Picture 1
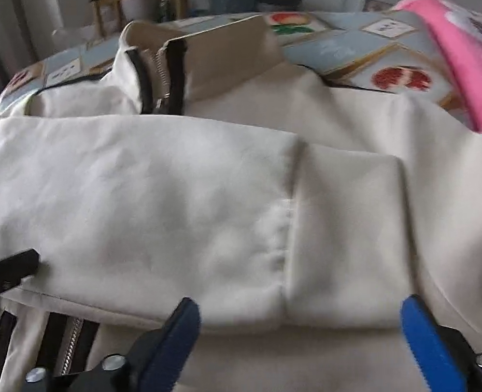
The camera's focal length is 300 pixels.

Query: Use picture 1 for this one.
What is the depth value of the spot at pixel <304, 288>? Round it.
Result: 13 centimeters
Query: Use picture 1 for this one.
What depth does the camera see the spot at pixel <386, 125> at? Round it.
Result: 19 centimeters
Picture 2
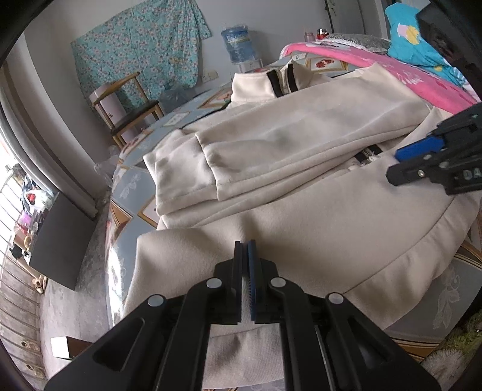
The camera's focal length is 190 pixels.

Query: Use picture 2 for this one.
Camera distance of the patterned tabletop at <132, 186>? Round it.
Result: 26 centimeters
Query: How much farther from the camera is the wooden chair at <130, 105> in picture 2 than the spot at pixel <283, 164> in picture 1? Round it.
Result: 119 centimeters
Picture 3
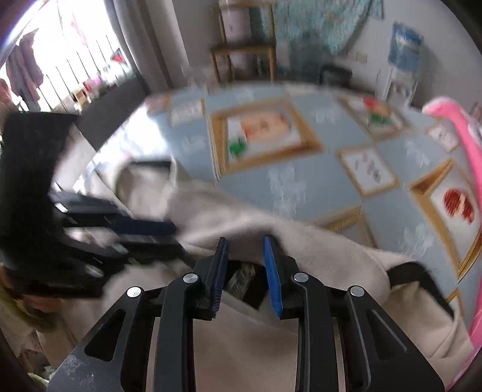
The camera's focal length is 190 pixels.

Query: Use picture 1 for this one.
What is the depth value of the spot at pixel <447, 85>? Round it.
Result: 24 centimeters
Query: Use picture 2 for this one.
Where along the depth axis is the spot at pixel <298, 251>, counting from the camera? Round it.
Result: 11 centimeters
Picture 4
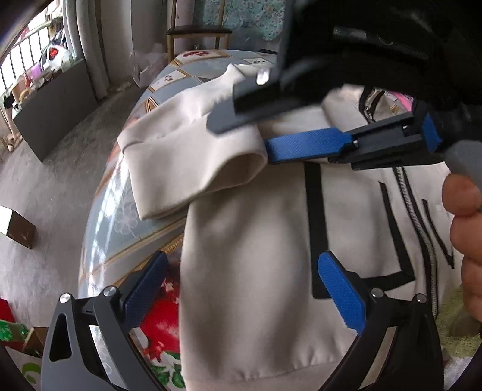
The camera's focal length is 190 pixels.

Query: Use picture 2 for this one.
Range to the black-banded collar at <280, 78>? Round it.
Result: 26 centimeters
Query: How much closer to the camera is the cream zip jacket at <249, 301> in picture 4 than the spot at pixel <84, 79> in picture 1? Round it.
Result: 21 centimeters
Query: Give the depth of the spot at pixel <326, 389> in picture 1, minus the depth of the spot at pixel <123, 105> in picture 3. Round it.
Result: -85 centimeters
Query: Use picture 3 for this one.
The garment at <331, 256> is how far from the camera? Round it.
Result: 11 centimeters
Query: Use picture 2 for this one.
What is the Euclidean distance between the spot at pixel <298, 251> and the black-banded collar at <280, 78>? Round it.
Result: 28 centimeters
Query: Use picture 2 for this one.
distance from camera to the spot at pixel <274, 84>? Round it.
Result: 26 centimeters
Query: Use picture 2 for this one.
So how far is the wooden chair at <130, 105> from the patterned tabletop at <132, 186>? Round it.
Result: 169 centimeters
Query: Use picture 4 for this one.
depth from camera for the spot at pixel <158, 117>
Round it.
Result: 15 centimeters
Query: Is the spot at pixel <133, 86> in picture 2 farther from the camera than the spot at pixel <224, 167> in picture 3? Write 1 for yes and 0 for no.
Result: 1
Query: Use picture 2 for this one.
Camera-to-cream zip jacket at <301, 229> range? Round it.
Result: 12 centimeters
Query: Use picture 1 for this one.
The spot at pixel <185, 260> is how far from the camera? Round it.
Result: 16 centimeters
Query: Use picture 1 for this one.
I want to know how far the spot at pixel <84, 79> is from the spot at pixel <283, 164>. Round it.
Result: 28 centimeters
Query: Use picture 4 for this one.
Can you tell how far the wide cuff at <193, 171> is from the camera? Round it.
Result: 12 centimeters
